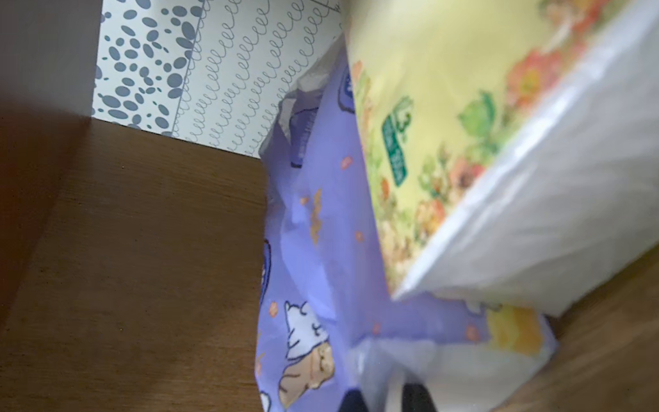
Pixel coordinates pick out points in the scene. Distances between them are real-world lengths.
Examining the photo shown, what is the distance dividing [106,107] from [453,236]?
605mm

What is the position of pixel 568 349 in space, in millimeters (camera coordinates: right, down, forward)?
(54, 30, 94)

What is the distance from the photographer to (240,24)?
0.469 m

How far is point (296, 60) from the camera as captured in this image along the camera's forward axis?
0.508 meters

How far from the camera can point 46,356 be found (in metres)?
0.241

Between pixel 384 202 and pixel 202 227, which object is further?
pixel 202 227

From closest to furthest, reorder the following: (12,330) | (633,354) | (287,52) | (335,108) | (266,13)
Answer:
(633,354)
(335,108)
(12,330)
(266,13)
(287,52)

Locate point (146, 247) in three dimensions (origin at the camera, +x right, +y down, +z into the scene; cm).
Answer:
(-11.4, 2.2, 29.3)

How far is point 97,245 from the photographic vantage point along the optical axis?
0.282 metres

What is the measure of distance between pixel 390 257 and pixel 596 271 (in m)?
0.042

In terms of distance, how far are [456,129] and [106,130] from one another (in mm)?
323

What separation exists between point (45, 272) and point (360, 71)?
0.240 metres

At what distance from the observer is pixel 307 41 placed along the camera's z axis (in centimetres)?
48.4

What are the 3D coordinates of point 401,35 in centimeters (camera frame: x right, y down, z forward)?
(1.4, -3.1, 8.1)

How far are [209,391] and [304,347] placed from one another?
151 mm

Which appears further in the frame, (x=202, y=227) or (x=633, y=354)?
(x=202, y=227)

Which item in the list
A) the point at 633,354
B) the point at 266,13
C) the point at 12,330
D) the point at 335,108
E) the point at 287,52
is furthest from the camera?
the point at 287,52

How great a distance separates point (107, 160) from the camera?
0.317 metres

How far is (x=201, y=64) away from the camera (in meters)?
0.518

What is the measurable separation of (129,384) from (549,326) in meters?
0.224

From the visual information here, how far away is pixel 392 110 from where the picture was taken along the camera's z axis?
81 millimetres

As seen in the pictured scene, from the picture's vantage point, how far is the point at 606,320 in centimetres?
8.6
